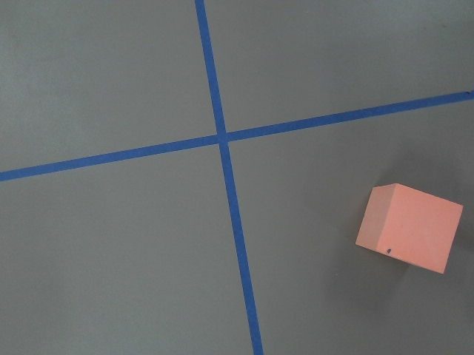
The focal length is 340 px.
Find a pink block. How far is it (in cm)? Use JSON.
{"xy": [409, 225], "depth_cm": 29.6}
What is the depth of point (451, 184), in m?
0.357
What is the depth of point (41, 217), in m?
0.370
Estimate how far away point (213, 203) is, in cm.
36.5
